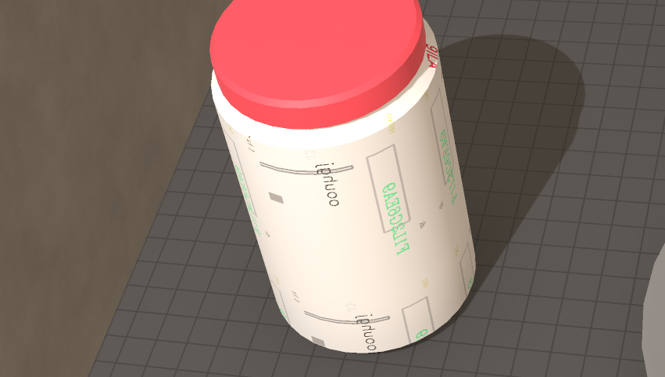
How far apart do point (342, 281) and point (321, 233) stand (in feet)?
0.097

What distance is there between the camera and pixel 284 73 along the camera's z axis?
66.2 centimetres

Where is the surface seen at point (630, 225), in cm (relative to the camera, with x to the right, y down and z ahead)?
(13.1, 1.6, 78.0)

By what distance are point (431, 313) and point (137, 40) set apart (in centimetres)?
36.4

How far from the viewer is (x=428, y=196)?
0.701 meters

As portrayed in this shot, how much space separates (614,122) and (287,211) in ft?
0.662

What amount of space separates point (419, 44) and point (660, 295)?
0.153 metres

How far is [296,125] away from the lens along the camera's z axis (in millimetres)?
658

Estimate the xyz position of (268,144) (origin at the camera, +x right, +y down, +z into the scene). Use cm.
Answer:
(-2.4, -1.6, 66.6)

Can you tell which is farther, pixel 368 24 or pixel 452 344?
pixel 452 344

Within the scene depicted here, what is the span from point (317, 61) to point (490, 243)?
0.162 metres

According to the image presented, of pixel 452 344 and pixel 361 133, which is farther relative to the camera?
pixel 452 344

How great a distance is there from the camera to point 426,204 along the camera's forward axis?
0.702 metres

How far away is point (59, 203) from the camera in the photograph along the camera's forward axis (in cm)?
95.7

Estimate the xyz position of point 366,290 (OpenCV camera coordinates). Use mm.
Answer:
(14, 42, 720)

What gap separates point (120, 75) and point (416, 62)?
38.8cm

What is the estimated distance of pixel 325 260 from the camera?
708 mm

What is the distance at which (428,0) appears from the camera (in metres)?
0.906

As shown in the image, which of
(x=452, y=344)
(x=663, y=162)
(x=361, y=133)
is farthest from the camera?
(x=663, y=162)

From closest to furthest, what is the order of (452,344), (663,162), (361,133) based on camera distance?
(361,133)
(452,344)
(663,162)

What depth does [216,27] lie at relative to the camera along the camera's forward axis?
688mm

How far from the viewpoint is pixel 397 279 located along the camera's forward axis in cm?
71.9

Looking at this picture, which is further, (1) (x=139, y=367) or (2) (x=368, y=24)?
(1) (x=139, y=367)
